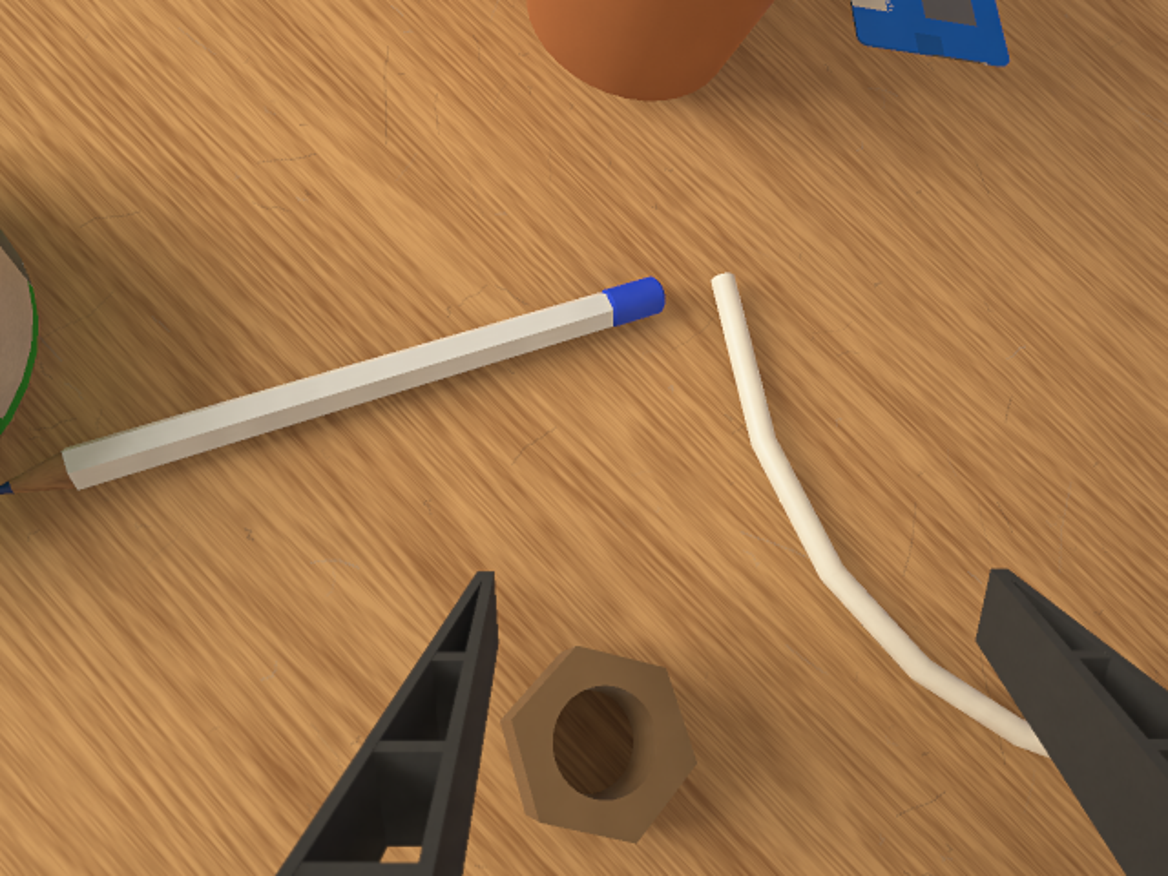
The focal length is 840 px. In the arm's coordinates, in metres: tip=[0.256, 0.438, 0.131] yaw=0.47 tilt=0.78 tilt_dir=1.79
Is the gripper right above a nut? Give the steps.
Nut: pixel (646, 763)
Spot straight below the gripper: (648, 638)
Gap right in the picture ~ -0.004 m
Gap up in the picture ~ -0.026 m
Picture right, in the arm's axes = (cos(yaw), sin(yaw)) = (cos(0.47), sin(0.47)) = (0.892, 0.453)
Picture up, in the arm's axes = (-sin(yaw), cos(yaw)) = (-0.453, 0.892)
Move = gap right * picture right + gap up * picture up = -0.004 * (0.892, 0.453) + (-0.026) * (-0.453, 0.892) = (0.008, -0.025) m
New position = tip + move = (0.256, 0.438) + (0.008, -0.025) = (0.264, 0.413) m
Distance to move = sqrt(0.008**2 + (-0.025)**2) = 0.026 m
Lined up (within 0.02 m)? 0.026 >= 0.02, so no
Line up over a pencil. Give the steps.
Pencil: pixel (334, 389)
Spot straight below the gripper: (648, 638)
Gap right in the picture ~ -0.069 m
Gap up in the picture ~ 0.049 m
Picture right, in the arm's axes = (cos(yaw), sin(yaw)) = (cos(0.47), sin(0.47)) = (0.892, 0.453)
Picture up, in the arm's axes = (-sin(yaw), cos(yaw)) = (-0.453, 0.892)
Move = gap right * picture right + gap up * picture up = -0.069 * (0.892, 0.453) + 0.049 * (-0.453, 0.892) = (-0.084, 0.012) m
New position = tip + move = (0.256, 0.438) + (-0.084, 0.012) = (0.172, 0.450) m
Distance to move = sqrt((-0.084)**2 + 0.012**2) = 0.085 m
Lined up already (within 0.02 m)? 0.085 >= 0.02, so no
